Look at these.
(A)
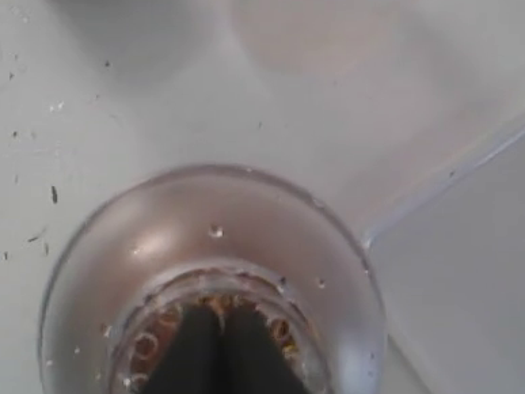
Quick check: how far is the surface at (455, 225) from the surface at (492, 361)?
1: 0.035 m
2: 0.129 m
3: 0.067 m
3
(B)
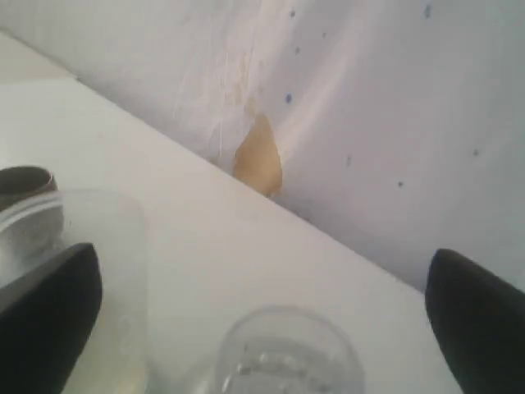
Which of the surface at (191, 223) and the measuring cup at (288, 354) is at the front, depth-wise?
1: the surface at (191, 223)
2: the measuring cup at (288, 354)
2
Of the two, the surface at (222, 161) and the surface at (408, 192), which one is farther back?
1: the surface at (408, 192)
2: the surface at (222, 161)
2
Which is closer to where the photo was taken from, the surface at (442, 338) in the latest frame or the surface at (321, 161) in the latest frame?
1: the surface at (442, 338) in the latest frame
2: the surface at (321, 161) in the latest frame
1
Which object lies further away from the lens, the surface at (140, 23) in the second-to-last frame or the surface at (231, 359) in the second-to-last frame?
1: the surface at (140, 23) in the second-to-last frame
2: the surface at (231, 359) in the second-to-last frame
1
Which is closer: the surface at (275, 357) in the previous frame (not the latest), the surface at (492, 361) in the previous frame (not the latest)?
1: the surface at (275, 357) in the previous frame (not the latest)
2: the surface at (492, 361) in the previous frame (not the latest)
1
